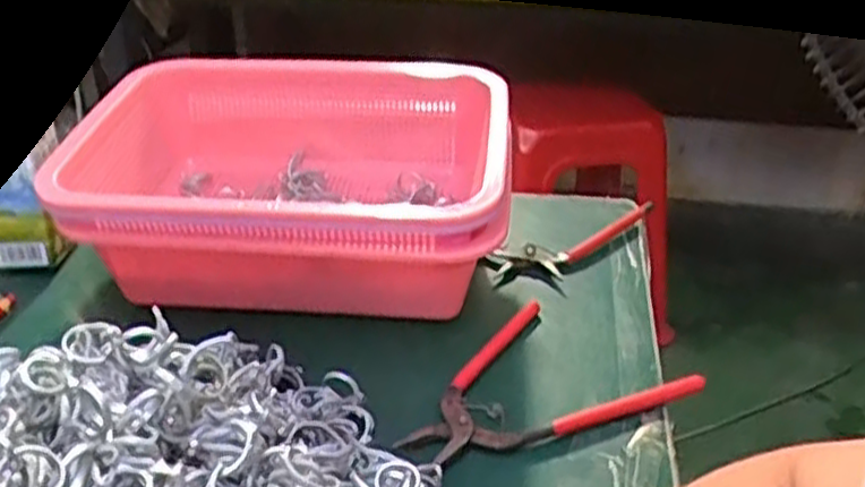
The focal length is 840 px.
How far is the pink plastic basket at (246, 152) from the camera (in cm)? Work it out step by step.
Edges: (32, 182), (511, 191)
Physical size parallel to the image plane ~ 31.8 cm
Apparent size = sqrt((511 - 32)**2 + (191 - 182)**2) = 479 px
Depth = focal length * physical size / apparent size = 840 * 31.8 / 479 = 55.8 cm
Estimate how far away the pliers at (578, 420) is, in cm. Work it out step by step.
Edges: (433, 460), (706, 379)
Physical size parallel to the image plane ~ 15.9 cm
Apparent size = sqrt((706 - 433)**2 + (460 - 379)**2) = 285 px
Depth = focal length * physical size / apparent size = 840 * 15.9 / 285 = 46.9 cm
